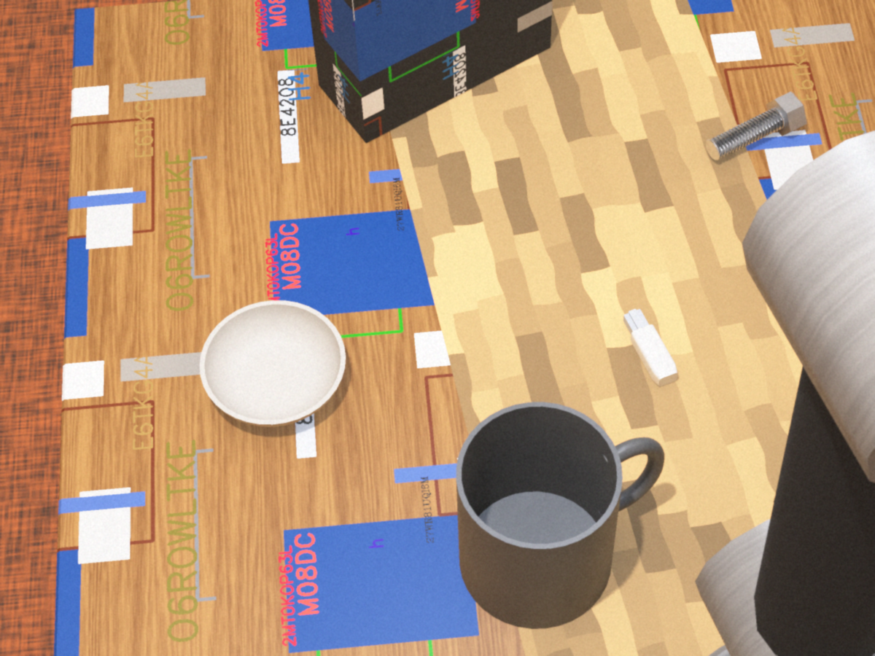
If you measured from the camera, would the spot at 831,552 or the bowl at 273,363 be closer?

The spot at 831,552.

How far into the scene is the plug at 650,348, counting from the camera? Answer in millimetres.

Around 1132mm.

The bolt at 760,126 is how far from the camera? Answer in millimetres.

Around 1220mm.

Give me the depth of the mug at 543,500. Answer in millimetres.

Around 1084mm.

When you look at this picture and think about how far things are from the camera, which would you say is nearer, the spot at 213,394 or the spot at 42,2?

The spot at 213,394.

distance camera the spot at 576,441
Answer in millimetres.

Around 1021mm.

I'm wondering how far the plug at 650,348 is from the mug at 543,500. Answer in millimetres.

Around 125mm.

